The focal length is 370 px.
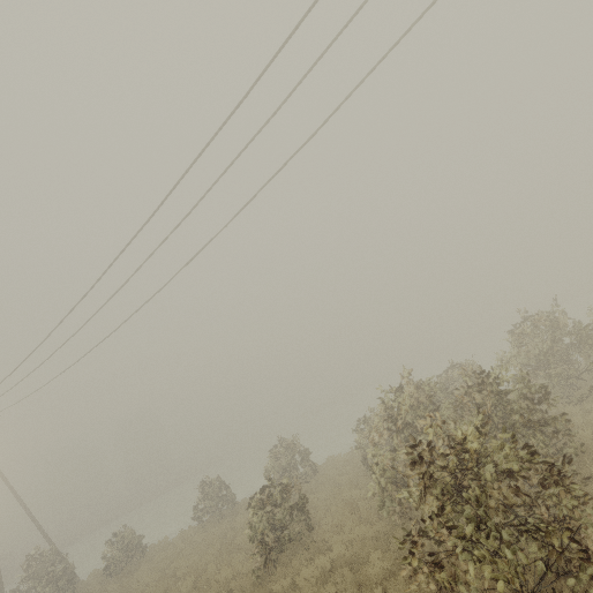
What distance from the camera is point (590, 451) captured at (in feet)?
29.3

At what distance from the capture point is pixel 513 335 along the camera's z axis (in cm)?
1512

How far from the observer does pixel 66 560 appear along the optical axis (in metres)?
20.3

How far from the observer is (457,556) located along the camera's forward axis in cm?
549

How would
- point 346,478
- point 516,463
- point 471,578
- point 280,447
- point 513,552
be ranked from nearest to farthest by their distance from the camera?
point 513,552 → point 516,463 → point 471,578 → point 346,478 → point 280,447

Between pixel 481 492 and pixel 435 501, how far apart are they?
1.37 metres

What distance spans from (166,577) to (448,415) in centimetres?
1273

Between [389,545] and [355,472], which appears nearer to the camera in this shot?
[389,545]

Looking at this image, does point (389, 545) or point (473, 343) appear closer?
point (389, 545)

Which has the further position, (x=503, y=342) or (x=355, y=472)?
(x=503, y=342)

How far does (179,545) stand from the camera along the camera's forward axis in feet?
58.6

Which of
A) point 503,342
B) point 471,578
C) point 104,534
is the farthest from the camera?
point 503,342

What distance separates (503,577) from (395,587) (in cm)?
421

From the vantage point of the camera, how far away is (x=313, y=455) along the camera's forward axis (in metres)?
30.0

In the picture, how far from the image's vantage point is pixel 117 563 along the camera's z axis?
18054 millimetres

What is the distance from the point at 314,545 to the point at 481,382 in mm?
6878

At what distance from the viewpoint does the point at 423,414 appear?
1028cm

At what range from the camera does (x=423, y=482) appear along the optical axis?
534 cm
